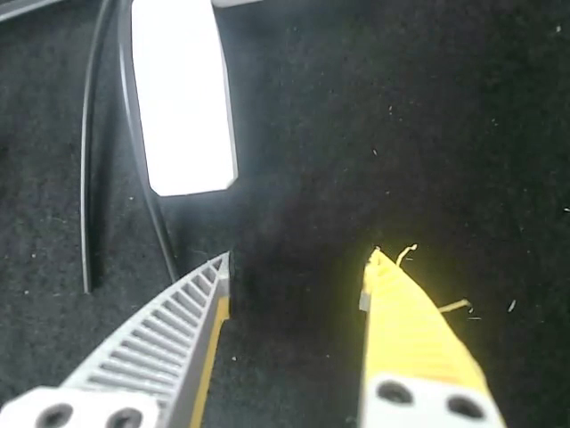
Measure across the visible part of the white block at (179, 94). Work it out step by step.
Real span ≈ 2.2 cm
Edges: (138, 100), (228, 89)
Span in the image = sqrt((228 - 138)^2 + (100 - 89)^2) = 91 px
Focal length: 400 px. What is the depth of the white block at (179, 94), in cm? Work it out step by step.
Depth = focal length * real span / span in the image = 400 * 2.2 / 91 = 9.7 cm
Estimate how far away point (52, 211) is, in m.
0.131
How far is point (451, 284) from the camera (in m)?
0.134
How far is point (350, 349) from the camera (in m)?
0.135
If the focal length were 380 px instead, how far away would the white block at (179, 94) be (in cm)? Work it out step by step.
Depth = focal length * real span / span in the image = 380 * 2.2 / 91 = 9.2 cm
